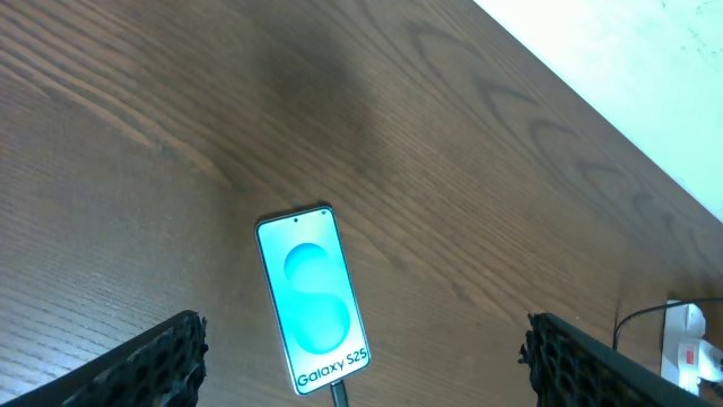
[request] Verify: width of the phone > 0.04 meters? True or false?
[reply] true
[request] How long is the phone at its longest point, in meters? Just the number.
[reply] 0.145
